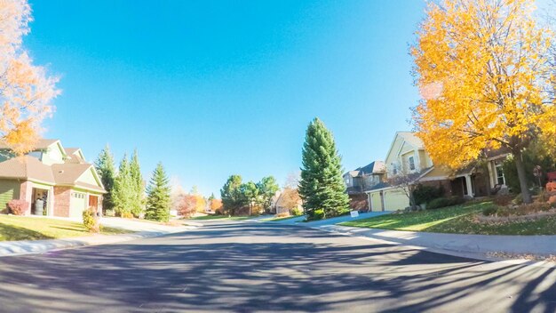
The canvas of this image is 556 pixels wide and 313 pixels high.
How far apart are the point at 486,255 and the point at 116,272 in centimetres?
903

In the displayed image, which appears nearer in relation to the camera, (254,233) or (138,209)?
(254,233)

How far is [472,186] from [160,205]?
33464mm

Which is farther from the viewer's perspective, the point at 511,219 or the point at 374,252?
the point at 511,219

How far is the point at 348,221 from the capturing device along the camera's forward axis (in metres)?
26.6

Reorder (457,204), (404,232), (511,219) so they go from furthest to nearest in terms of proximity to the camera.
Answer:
(457,204) → (404,232) → (511,219)

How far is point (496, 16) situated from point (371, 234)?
9980mm

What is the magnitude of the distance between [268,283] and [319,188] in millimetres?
32259

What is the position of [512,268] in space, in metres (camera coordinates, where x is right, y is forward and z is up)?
(4.77, 7.10, -2.28)

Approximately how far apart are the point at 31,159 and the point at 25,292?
98.8ft

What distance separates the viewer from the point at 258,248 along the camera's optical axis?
12359mm

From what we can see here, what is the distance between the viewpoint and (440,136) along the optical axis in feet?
43.9

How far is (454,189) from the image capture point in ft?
100

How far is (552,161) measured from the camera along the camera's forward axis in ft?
62.0

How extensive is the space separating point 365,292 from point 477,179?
27742 millimetres

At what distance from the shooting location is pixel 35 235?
1538 cm

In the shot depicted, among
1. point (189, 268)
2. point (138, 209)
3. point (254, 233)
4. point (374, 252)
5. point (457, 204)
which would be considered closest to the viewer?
point (189, 268)

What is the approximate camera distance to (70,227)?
20.9 m

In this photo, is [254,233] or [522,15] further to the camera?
[254,233]

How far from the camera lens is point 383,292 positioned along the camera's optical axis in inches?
223

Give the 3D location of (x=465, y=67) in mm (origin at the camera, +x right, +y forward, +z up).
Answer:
(6344, 11820, 3015)

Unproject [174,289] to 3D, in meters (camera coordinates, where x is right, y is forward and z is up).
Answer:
(-1.82, 6.17, -2.34)

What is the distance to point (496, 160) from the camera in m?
26.8
